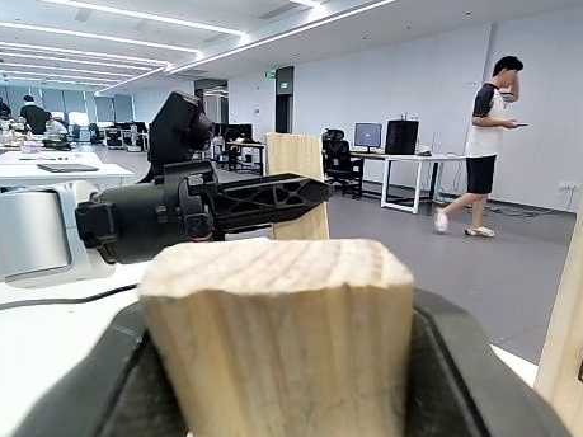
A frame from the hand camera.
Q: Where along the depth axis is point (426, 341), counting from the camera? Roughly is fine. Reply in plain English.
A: The estimated depth of point (426, 341) from the camera is 0.07 m.
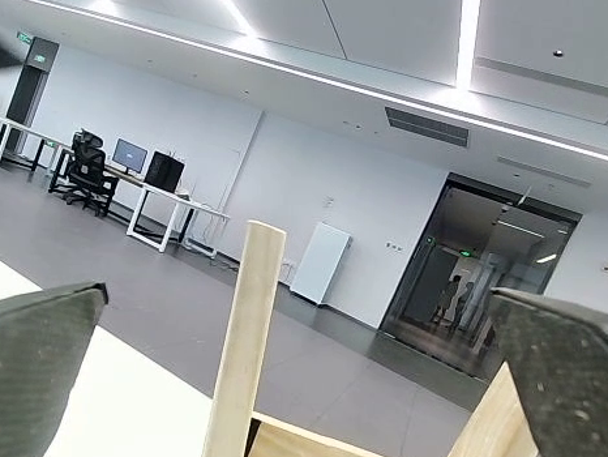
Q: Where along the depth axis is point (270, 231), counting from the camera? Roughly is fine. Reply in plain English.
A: The estimated depth of point (270, 231) from the camera is 0.17 m.
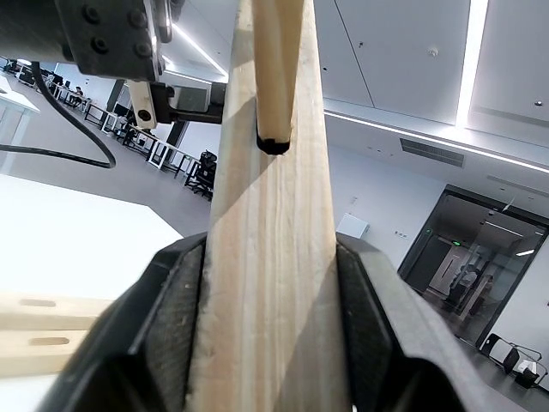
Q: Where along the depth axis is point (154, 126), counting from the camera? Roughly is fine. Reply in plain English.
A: The estimated depth of point (154, 126) from the camera is 0.17 m.
